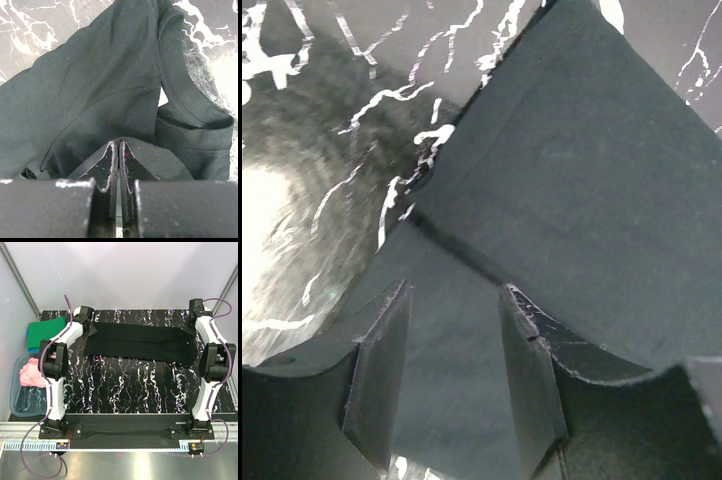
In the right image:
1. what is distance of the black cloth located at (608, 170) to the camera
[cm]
21.8 centimeters.
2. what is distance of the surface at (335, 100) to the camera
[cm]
17.4 centimeters.
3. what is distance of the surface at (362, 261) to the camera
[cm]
19.2 centimeters.
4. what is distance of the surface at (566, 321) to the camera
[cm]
23.0 centimeters.
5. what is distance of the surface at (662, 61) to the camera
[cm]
21.4 centimeters.
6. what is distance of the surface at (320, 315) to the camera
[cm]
19.2 centimeters.
